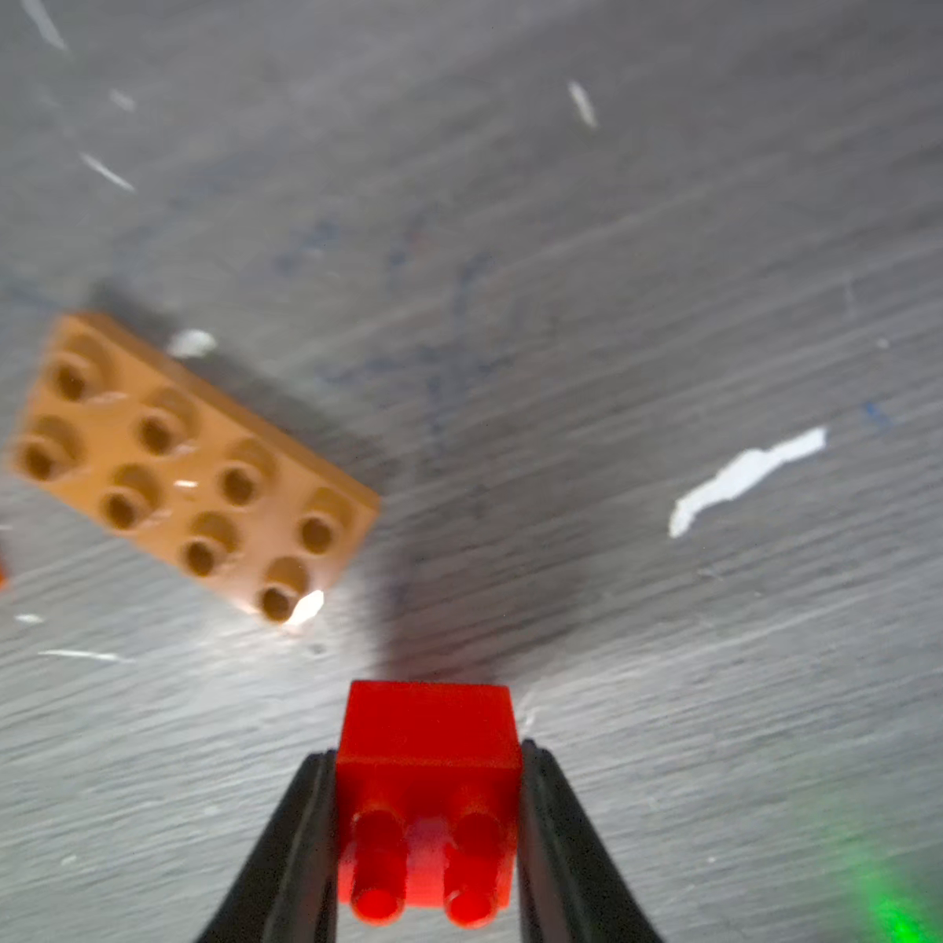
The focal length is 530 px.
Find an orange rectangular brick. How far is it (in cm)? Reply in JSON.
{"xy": [137, 443], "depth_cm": 9.2}
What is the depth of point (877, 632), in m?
0.11
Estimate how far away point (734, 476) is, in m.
0.10
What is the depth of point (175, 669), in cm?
11.9
